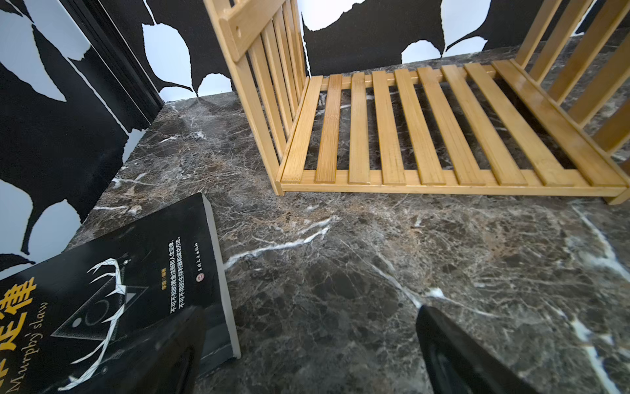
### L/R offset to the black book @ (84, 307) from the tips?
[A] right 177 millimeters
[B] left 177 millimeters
B

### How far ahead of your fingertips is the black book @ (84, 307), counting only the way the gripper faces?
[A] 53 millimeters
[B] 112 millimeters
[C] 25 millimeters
A

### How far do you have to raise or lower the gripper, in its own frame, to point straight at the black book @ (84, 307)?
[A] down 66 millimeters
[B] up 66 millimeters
A

